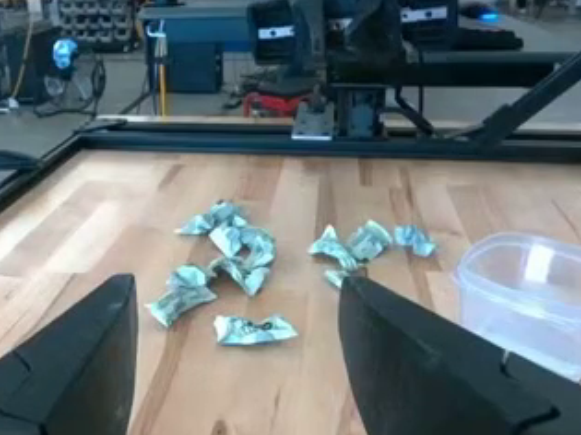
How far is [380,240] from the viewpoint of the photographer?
46.6cm

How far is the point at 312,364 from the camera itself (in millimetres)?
341

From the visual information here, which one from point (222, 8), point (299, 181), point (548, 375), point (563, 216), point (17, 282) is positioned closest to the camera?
point (548, 375)

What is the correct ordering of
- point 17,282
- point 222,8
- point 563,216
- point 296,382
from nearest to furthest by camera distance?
point 296,382, point 17,282, point 563,216, point 222,8

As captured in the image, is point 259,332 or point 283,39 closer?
point 259,332

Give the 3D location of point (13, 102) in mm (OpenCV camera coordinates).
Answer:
(-1750, -732, 3537)

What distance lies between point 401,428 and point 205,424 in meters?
0.229

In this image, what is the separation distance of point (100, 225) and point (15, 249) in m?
0.072

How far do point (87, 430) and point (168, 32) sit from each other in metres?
1.065

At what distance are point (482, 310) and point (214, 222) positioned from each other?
21.6 cm

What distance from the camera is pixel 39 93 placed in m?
3.540

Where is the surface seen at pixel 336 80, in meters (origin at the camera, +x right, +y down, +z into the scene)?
(0.048, -0.152, 0.672)

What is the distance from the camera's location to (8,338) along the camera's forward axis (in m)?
0.347

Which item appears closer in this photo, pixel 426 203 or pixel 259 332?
pixel 259 332

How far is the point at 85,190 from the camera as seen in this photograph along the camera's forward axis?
54.6 cm

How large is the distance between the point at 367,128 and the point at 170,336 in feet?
1.307

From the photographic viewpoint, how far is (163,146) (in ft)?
2.201

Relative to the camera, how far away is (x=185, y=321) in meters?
0.371

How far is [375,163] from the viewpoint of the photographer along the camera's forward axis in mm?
638

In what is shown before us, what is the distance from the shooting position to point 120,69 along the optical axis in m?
3.899

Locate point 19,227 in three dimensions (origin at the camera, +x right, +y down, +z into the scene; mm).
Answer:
(-229, 9, 477)

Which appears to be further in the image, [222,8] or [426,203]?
[222,8]

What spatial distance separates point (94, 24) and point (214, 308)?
365.6cm
